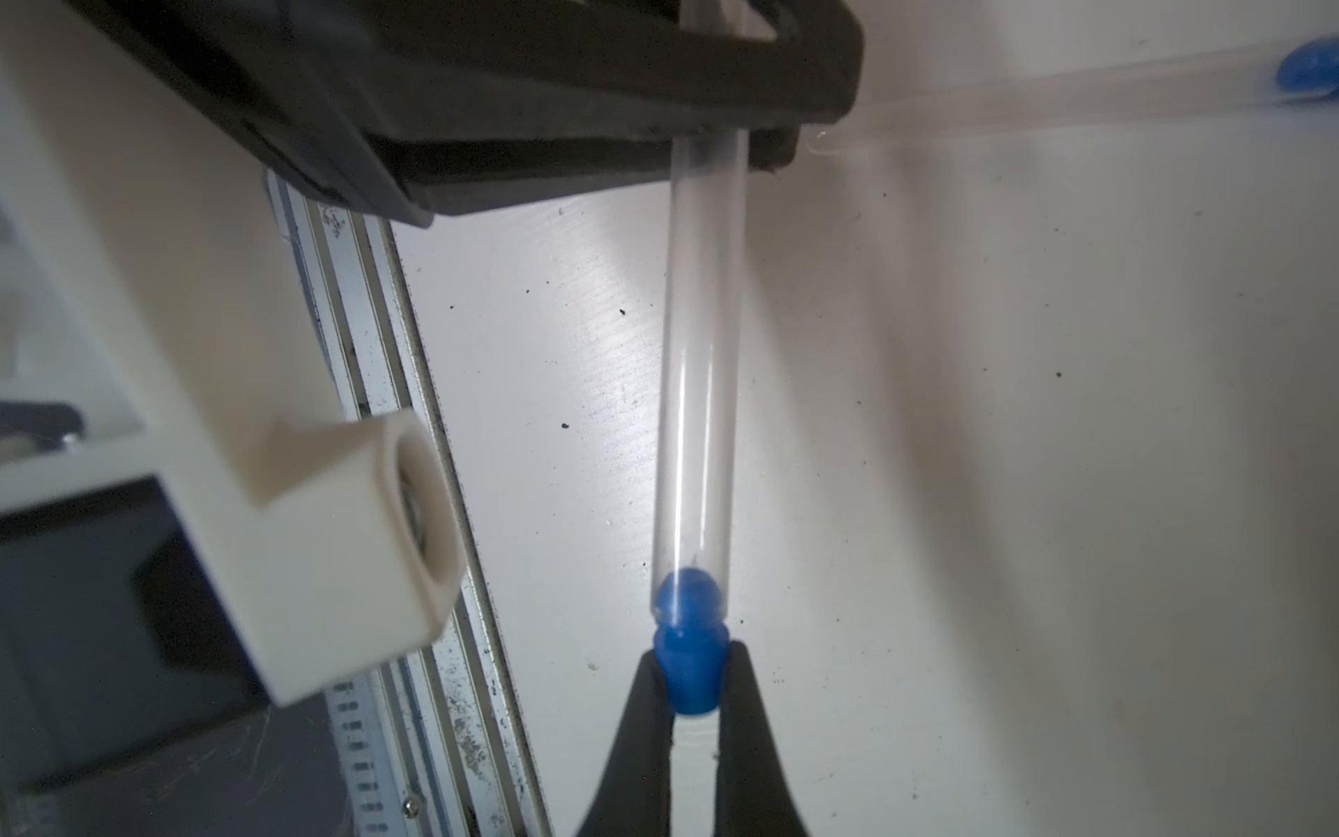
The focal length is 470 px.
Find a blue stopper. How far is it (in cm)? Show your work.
Position in the image: (687, 651)
Opposite edges: (653, 641), (729, 641)
Size in pixels = 729 − 653 = 76 px
Real size ≈ 1.4 cm
Distance from the camera = focal length × real size ÷ size in pixels = 470 × 1.4 ÷ 76 = 8.7 cm
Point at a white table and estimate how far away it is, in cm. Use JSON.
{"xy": [1013, 471], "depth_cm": 17.3}
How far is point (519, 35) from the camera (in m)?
0.06
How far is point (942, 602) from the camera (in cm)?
18.1
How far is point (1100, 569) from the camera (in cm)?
16.6
